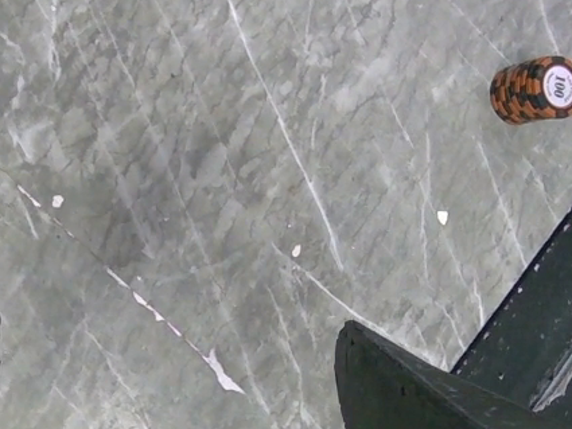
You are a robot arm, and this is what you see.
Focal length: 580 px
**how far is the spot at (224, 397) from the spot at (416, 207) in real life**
Approximately 17.3 cm.

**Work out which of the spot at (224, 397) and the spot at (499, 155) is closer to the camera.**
The spot at (224, 397).

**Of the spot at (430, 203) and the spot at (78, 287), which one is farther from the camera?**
The spot at (430, 203).

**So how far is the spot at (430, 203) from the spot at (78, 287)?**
Approximately 23.0 cm.

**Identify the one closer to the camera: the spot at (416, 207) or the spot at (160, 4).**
The spot at (160, 4).

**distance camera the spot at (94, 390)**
Approximately 30.0 cm.

